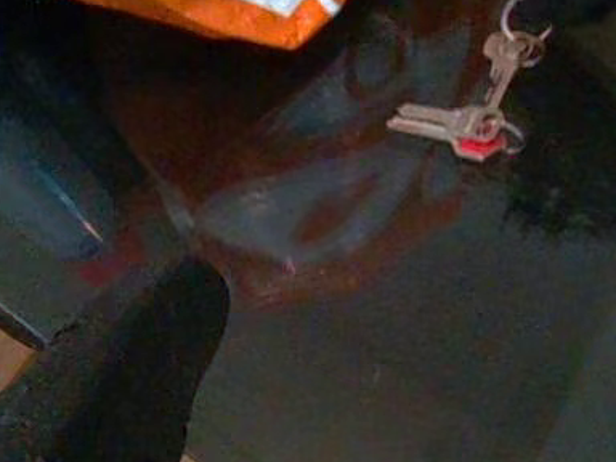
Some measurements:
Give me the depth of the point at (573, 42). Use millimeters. 287 mm
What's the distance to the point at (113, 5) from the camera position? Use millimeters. 315 mm
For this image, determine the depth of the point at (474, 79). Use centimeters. 29.0 cm
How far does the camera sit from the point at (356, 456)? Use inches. 8.8 in
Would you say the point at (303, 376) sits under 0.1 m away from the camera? no
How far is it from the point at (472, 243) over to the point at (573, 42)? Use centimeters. 11.1 cm
